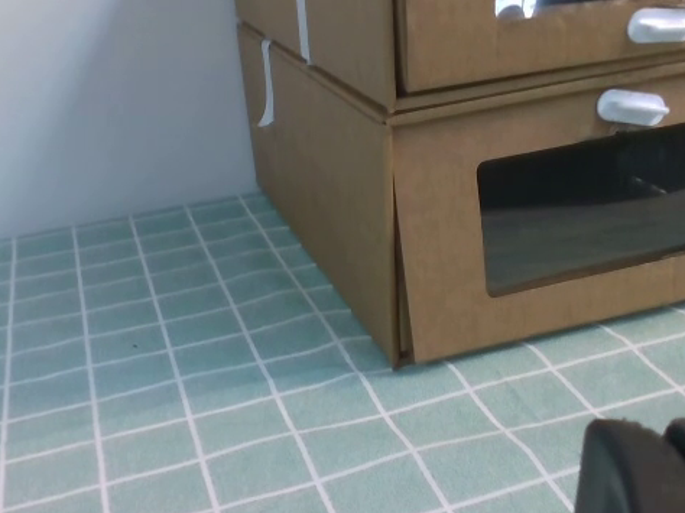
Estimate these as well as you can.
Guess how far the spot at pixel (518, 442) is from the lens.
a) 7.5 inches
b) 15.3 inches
b)
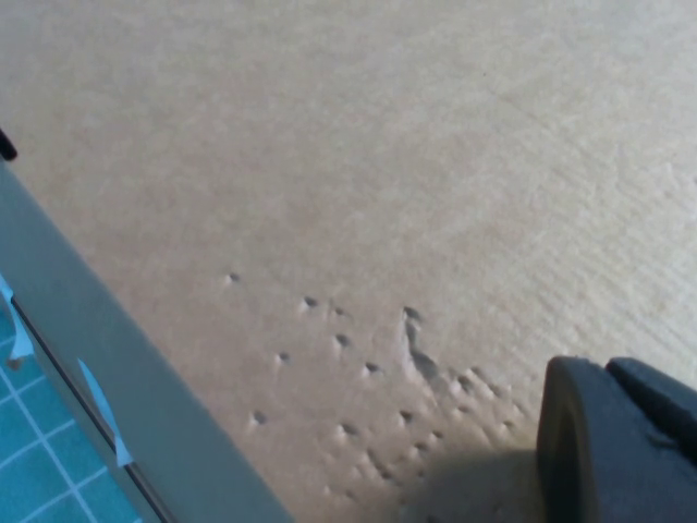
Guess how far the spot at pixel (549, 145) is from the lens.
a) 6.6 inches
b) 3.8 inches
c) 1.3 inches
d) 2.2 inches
a)
